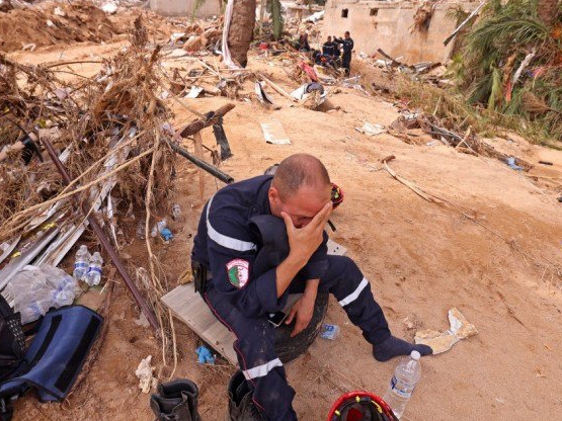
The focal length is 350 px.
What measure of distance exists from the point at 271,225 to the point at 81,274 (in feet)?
6.11

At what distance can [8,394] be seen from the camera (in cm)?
194

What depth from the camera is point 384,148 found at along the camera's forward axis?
6.34m

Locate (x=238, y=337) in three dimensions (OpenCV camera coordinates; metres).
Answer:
(-0.23, 0.68, 1.89)

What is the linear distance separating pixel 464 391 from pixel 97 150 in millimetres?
3677

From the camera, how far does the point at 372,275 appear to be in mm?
3213

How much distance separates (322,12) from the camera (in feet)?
83.7

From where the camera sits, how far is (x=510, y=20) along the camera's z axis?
913 centimetres

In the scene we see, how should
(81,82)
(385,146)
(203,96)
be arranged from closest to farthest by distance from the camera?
(81,82)
(385,146)
(203,96)

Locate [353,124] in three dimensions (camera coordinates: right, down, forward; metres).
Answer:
(1.58, -1.85, 7.47)

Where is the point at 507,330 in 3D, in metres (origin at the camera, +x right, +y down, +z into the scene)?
(1.84, 0.97, 2.81)

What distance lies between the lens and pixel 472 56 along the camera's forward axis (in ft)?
32.5

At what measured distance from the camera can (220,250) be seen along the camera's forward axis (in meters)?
1.83

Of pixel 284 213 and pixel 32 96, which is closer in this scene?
pixel 284 213

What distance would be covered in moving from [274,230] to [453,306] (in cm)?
206

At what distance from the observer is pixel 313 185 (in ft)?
5.65

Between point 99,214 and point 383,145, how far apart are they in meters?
5.07

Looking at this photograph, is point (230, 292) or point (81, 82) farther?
point (81, 82)

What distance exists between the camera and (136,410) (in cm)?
204

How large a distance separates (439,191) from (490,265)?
1.52 meters

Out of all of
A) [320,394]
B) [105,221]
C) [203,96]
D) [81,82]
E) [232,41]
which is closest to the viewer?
[320,394]

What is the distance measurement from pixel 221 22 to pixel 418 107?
858 cm

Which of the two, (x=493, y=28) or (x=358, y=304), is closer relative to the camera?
(x=358, y=304)
